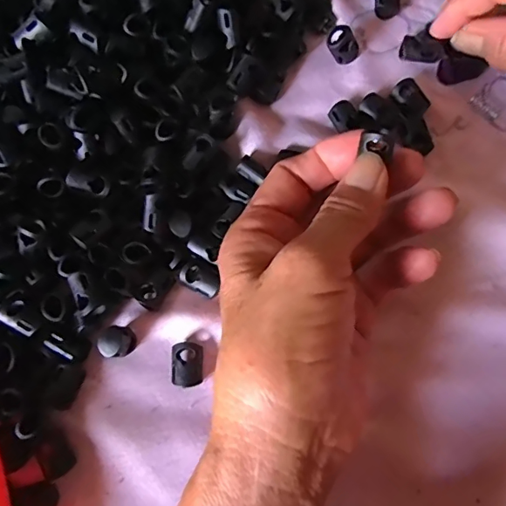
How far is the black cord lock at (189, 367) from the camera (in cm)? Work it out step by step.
Opposite edges: (187, 341), (187, 387)
Real size ≈ 2.2 cm
Apparent size = 387 - 341 = 46 px
Focal length ≈ 490 px
Distance from the camera = focal length * real size / apparent size = 490 * 2.2 / 46 = 23.4 cm
